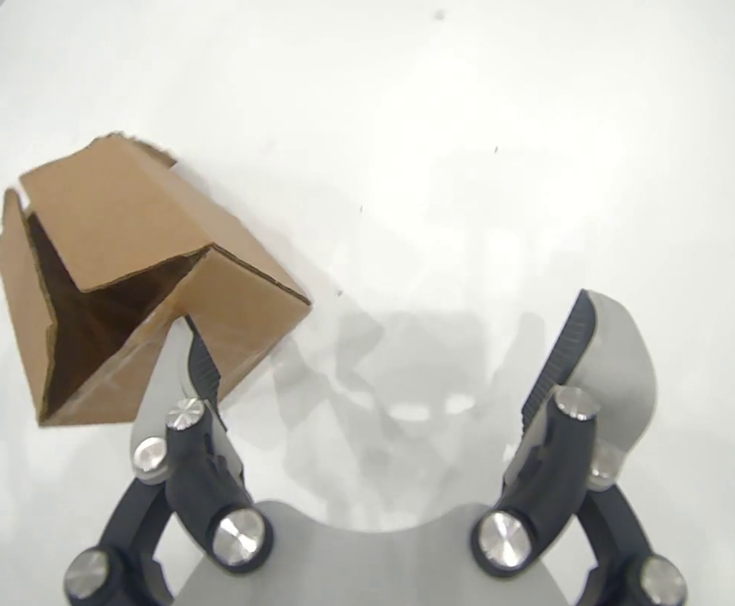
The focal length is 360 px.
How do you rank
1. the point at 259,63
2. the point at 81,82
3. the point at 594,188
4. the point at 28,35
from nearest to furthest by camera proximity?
the point at 594,188, the point at 259,63, the point at 81,82, the point at 28,35

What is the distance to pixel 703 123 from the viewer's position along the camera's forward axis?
169 millimetres

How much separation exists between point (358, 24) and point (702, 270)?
24.3 cm

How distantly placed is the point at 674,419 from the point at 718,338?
0.04 m

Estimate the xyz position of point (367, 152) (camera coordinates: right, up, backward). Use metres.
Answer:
(0.002, 0.088, -0.204)

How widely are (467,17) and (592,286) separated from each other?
0.18 metres

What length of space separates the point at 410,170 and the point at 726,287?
155 millimetres

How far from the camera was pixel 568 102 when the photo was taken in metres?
0.19

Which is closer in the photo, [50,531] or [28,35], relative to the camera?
[50,531]

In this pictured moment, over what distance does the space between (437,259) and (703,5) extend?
0.22 m

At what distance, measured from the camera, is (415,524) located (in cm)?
15.7

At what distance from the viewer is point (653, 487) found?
0.464 ft

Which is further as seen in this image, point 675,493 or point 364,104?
point 364,104

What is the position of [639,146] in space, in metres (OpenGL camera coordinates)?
(0.137, 0.079, -0.173)

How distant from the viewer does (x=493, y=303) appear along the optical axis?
171 mm

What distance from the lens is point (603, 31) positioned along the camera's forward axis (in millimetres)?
192

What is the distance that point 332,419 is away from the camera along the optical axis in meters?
0.17

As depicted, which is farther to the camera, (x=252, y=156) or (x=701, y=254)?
(x=252, y=156)

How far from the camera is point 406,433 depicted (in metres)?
0.17

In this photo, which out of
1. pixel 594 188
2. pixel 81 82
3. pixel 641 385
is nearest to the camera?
pixel 641 385

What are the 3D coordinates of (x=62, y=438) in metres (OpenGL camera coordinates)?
(-0.178, -0.079, -0.203)

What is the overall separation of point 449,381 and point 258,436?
9.8 centimetres

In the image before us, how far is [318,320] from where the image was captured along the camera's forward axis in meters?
0.19
